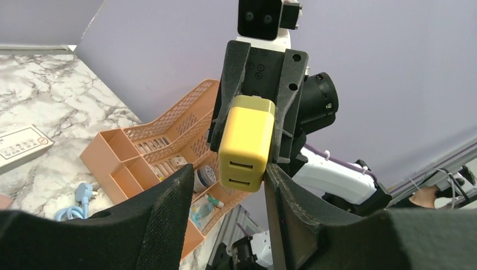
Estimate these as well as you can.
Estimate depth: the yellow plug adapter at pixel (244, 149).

0.129 m

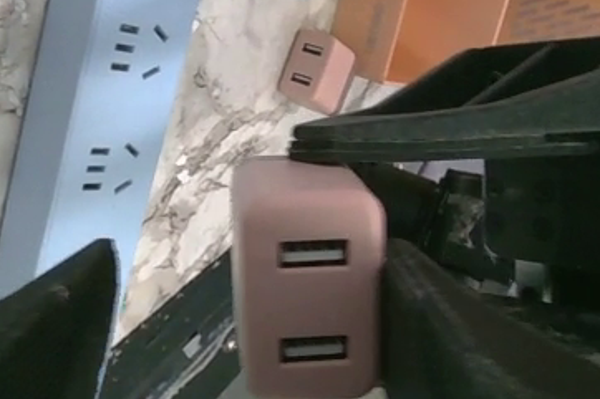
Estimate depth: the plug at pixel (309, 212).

0.125 m

